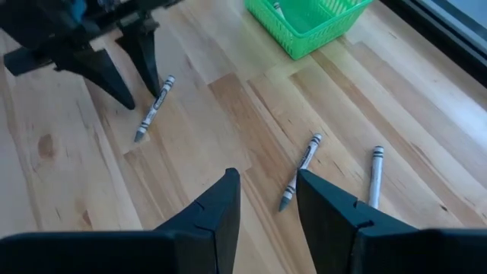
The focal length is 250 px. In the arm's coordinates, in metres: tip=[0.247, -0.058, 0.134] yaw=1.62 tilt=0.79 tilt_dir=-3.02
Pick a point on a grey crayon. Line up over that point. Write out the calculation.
Grey crayon: pixel (170, 82)
Spot straight below the gripper: (269, 218)
Gap right in the picture ≈ -0.119 m
Gap up in the picture ≈ 0.160 m
Picture right, in the arm's axes = (cos(yaw), sin(yaw)) = (cos(1.62), sin(1.62)) = (-0.049, 0.999)
Picture up, in the arm's axes = (-sin(yaw), cos(yaw)) = (-0.999, -0.049)
Move = gap right × picture right + gap up × picture up = -0.119 × (-0.049, 0.999) + 0.160 × (-0.999, -0.049) = (-0.154, -0.127) m
Target = tip + move = (0.247, -0.058) + (-0.154, -0.127) = (0.093, -0.185) m
Length of the move = √((-0.154)² + (-0.127)²) = 0.200 m
Lined up to begin with (within 0.02 m)? 0.200 ≥ 0.02, so no
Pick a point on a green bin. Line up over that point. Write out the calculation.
Green bin: pixel (290, 30)
Spot straight below the gripper: (269, 218)
Gap right in the picture ≈ 0.027 m
Gap up in the picture ≈ 0.187 m
Picture right, in the arm's axes = (cos(yaw), sin(yaw)) = (cos(1.62), sin(1.62)) = (-0.049, 0.999)
Picture up, in the arm's axes = (-sin(yaw), cos(yaw)) = (-0.999, -0.049)
Move = gap right × picture right + gap up × picture up = 0.027 × (-0.049, 0.999) + 0.187 × (-0.999, -0.049) = (-0.188, 0.018) m
Target = tip + move = (0.247, -0.058) + (-0.188, 0.018) = (0.059, -0.040) m
Length of the move = √((-0.188)² + 0.018²) = 0.189 m
Lined up to begin with (within 0.02 m)? 0.189 ≥ 0.02, so no
